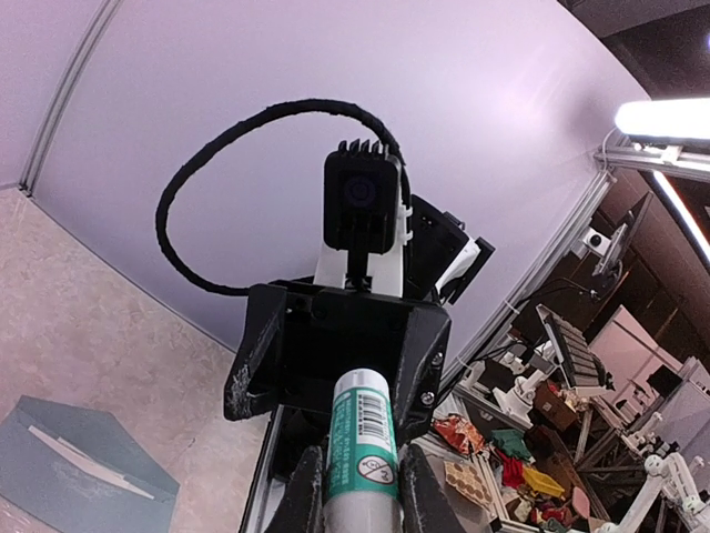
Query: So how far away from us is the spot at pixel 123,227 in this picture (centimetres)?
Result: About 70.8 centimetres.
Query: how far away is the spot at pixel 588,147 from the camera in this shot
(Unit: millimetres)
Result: About 670 millimetres.
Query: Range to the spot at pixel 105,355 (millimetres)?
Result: About 480 millimetres.
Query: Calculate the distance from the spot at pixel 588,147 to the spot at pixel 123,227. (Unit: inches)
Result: About 37.8 inches.
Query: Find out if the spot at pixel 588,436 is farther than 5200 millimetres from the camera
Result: Nope.
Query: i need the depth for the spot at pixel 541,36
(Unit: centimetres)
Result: About 60.7 centimetres.
